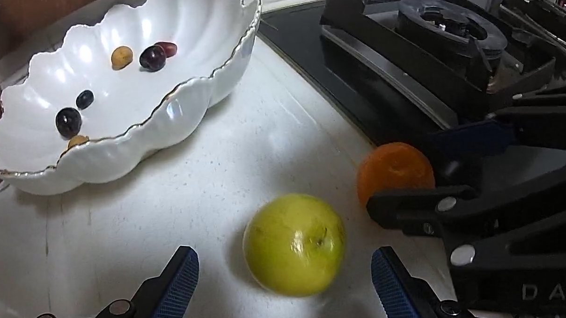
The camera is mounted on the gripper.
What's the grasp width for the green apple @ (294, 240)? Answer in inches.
I'd put it at 1.7 in.
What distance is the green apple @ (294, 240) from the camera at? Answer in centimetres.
Maybe 11.3 cm.
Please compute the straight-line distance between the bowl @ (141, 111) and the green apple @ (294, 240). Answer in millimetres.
Roughly 196 mm.
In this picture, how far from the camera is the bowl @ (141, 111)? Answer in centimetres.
That's 23.2 cm.
